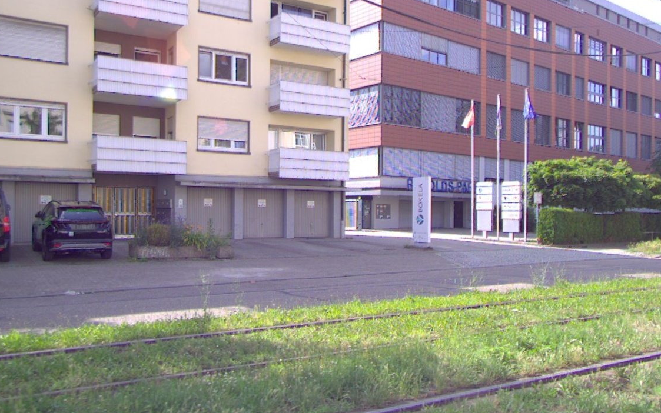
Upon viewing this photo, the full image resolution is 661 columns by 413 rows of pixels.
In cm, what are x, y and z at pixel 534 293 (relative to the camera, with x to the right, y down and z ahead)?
(365, 150, 1082)

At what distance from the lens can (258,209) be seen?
25791 millimetres

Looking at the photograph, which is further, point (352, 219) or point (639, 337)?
point (352, 219)

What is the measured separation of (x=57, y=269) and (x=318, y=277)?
6.39 metres

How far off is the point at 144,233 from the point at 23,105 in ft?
37.5

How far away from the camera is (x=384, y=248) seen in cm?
2166

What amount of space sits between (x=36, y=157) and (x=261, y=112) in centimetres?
957

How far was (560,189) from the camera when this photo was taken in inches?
1126

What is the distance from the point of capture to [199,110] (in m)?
23.9

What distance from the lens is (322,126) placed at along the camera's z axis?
1102 inches

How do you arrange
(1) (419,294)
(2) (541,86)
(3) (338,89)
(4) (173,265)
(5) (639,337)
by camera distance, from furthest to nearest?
1. (2) (541,86)
2. (3) (338,89)
3. (4) (173,265)
4. (1) (419,294)
5. (5) (639,337)

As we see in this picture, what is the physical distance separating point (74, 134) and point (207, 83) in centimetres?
589

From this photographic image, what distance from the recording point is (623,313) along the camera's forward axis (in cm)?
821

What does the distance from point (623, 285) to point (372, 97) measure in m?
32.1

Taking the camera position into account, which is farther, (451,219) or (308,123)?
(451,219)

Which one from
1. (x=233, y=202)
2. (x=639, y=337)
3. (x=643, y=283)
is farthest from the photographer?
(x=233, y=202)

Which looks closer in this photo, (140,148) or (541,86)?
(140,148)

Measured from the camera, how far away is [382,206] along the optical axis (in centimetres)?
4296

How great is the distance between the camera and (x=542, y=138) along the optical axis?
5539cm

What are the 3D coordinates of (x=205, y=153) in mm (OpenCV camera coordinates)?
(-5270, -2120, 23971)

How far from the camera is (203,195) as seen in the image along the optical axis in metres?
24.3

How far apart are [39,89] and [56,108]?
4.75 metres

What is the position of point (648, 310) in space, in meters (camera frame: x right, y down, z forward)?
(4.49, 1.43, 8.67)
